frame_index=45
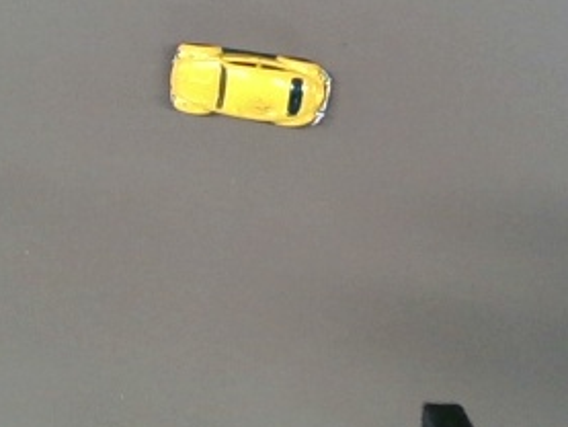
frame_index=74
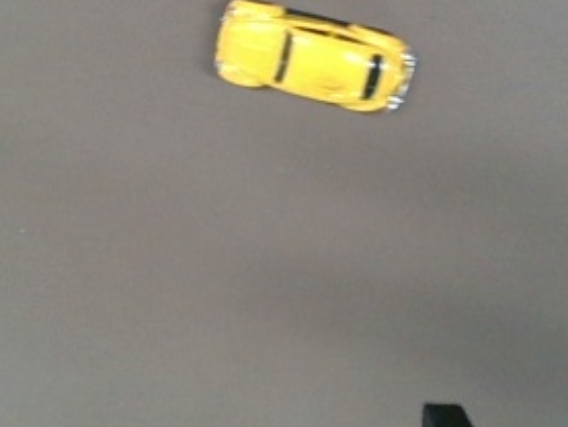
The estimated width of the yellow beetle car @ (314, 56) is 46 mm.
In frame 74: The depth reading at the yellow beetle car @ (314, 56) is 423 mm.
